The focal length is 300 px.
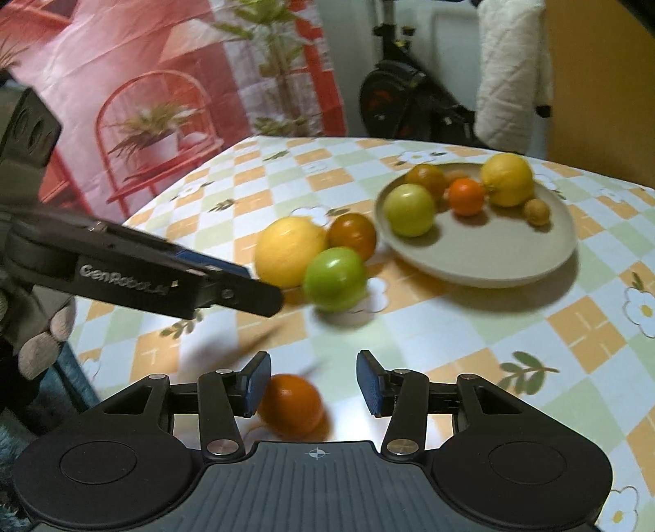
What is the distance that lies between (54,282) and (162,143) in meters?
1.018

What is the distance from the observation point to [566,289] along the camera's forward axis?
18.4 centimetres

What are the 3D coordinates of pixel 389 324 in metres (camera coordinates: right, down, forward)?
(0.052, 0.027, 0.211)

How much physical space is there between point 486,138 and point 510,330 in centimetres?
71.0

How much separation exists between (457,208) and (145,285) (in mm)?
261

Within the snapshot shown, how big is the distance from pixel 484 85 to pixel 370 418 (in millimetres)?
817

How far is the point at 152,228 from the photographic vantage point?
433 millimetres

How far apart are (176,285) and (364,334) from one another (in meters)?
0.139

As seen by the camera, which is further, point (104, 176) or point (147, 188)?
point (147, 188)

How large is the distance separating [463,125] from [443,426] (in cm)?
102.5

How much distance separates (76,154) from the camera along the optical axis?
704mm

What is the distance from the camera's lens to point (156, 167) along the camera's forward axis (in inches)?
35.40

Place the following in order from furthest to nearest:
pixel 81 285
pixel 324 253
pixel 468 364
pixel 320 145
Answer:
pixel 320 145 → pixel 324 253 → pixel 468 364 → pixel 81 285

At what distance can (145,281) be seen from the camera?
0.321 ft

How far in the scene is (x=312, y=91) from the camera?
39.38 inches

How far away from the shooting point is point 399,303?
22.3 centimetres

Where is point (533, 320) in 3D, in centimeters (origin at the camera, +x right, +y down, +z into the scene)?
(15.6, 2.5, 17.8)

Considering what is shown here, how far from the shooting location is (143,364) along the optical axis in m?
0.236

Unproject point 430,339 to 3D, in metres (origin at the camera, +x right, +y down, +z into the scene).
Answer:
(0.077, 0.036, 0.193)

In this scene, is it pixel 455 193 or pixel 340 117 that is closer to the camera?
pixel 455 193

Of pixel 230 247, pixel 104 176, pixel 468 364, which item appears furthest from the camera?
pixel 104 176

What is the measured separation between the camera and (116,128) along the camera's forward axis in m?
0.742

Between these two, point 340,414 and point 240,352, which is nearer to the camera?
point 340,414
